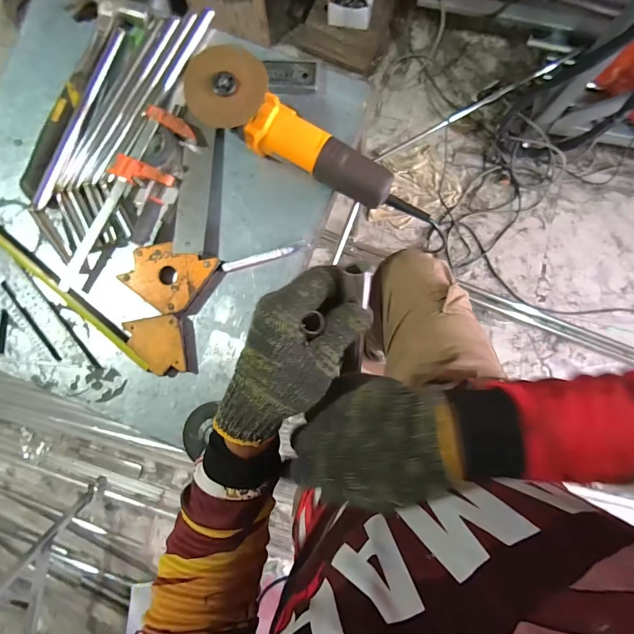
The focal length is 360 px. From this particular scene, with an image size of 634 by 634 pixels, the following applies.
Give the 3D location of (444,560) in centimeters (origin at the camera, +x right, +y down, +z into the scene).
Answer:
(8.5, 16.3, 24.0)

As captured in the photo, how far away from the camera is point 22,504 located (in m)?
1.32

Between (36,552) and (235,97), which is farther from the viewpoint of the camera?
(36,552)

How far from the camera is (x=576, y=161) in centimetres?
128.3

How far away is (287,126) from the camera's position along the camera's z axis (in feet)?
1.58

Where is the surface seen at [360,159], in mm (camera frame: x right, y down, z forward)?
(55, -202, 461)

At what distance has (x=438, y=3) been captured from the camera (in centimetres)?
119.1

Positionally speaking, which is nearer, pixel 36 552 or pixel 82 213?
pixel 82 213

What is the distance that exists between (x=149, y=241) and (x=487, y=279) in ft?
3.80

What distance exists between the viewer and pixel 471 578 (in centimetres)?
22.0

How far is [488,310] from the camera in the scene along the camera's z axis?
1.30 meters

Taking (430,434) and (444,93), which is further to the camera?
(444,93)

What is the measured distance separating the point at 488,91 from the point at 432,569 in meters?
1.53

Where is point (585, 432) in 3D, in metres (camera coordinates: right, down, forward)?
(0.174, 0.075, 0.233)

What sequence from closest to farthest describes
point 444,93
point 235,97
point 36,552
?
point 235,97 → point 36,552 → point 444,93

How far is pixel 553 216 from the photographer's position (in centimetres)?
130.6

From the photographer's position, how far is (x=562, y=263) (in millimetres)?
1298

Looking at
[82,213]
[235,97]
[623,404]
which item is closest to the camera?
[623,404]

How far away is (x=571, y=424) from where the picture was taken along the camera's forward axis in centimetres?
23.3

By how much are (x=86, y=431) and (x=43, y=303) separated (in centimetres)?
102.7

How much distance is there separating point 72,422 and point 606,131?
2.04 metres

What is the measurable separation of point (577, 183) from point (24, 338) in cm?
166.4

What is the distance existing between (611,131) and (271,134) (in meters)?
1.20
